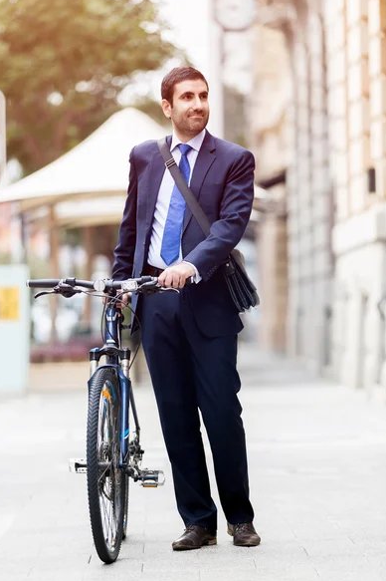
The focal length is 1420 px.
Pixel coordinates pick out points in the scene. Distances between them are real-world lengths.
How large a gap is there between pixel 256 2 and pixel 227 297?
2160 centimetres

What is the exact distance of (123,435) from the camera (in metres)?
5.88

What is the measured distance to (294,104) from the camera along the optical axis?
26.0 m

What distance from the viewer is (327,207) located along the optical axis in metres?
22.3

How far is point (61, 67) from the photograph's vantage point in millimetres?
29029

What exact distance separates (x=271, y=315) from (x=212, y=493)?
27191 millimetres

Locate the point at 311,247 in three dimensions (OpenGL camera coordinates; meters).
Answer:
(2.02, 0.73, -24.14)

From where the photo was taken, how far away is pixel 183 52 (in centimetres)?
3067

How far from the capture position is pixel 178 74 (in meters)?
5.99

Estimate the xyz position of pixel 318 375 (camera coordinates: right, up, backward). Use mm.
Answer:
(1872, -1258, -21121)

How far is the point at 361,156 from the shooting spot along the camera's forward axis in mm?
16831

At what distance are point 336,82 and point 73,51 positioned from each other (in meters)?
11.3

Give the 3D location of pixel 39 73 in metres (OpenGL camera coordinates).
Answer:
(-3.10, 4.38, -28.70)

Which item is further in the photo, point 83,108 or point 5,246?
point 5,246

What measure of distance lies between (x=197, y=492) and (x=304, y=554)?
563 millimetres

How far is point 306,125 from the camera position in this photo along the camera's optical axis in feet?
80.6

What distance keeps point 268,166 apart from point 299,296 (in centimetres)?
1084

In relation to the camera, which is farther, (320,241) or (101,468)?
(320,241)

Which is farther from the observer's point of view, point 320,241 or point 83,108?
point 83,108

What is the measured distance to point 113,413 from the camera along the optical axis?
588 cm

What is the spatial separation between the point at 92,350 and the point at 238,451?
2.59 feet

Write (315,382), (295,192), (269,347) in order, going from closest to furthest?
(315,382) → (295,192) → (269,347)

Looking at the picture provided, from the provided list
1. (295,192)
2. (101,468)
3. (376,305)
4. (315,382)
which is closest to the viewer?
(101,468)
